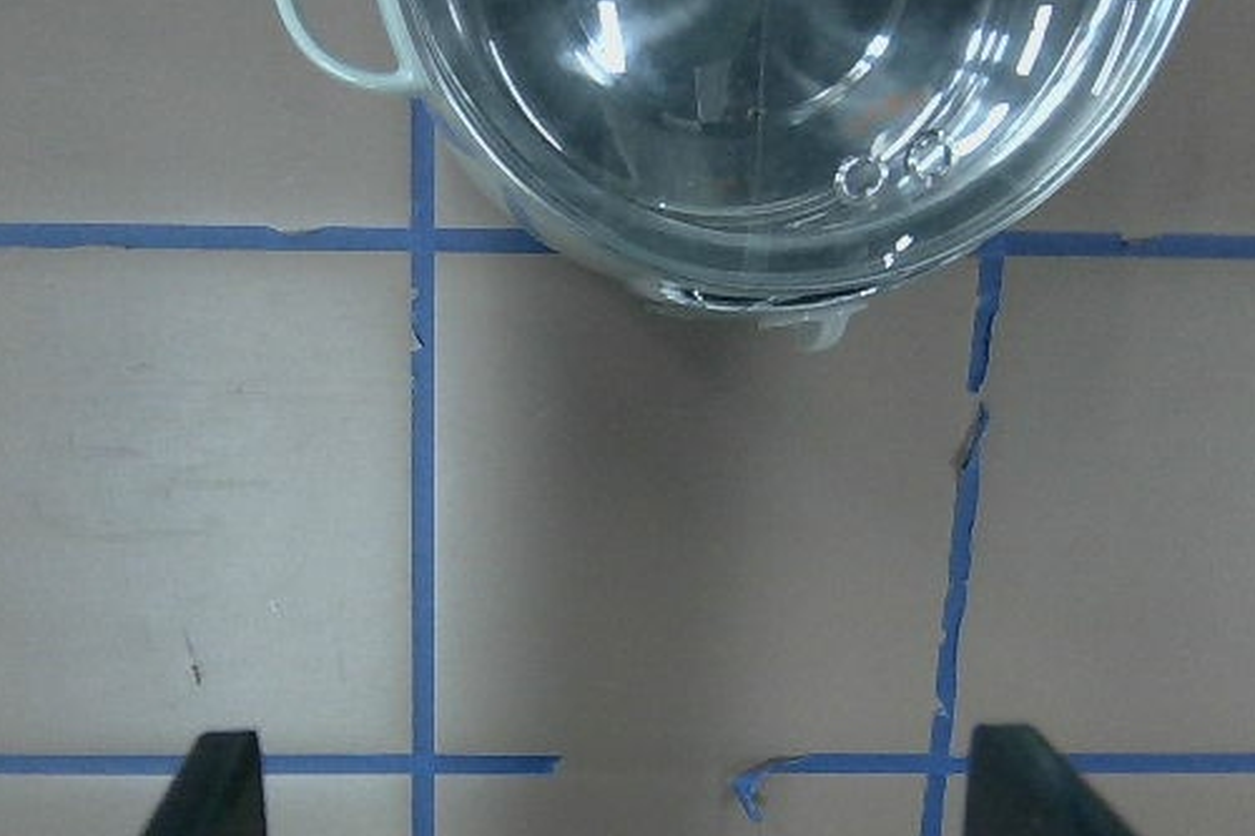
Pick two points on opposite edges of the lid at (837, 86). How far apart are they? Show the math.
Real size ≈ 21.2 cm
Opposite edges: (435, 86), (1143, 86)
Apparent size = 1143 - 435 = 708 px
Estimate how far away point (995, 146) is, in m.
0.371
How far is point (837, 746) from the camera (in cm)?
53.8
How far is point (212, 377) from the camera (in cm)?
49.4
